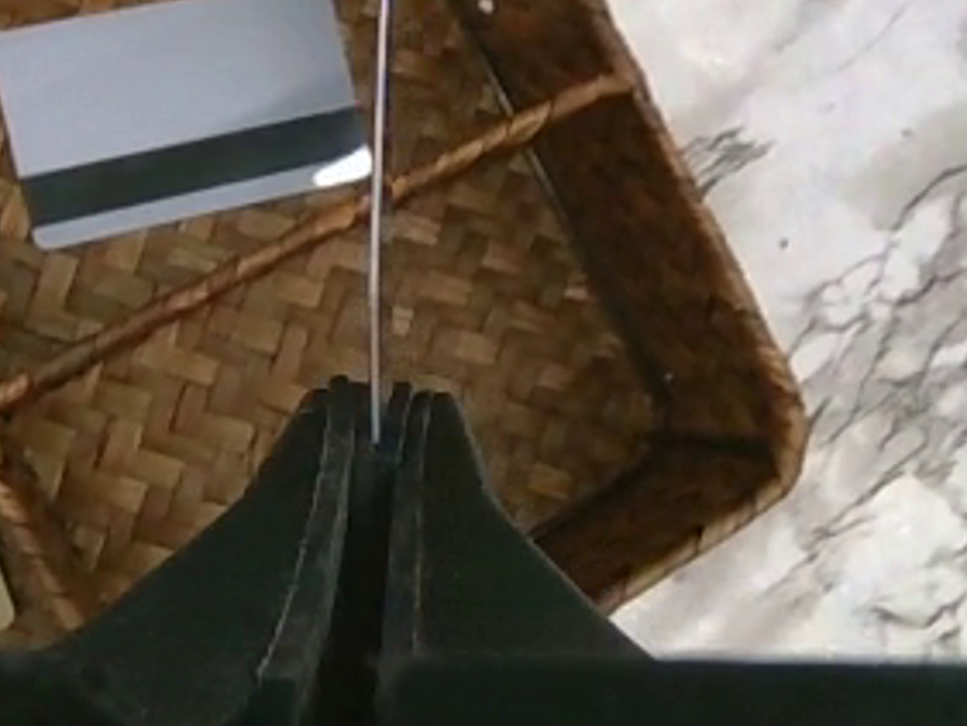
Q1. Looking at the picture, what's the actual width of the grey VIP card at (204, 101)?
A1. About 0.05 m.

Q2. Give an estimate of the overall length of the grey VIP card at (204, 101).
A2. About 0.08 m.

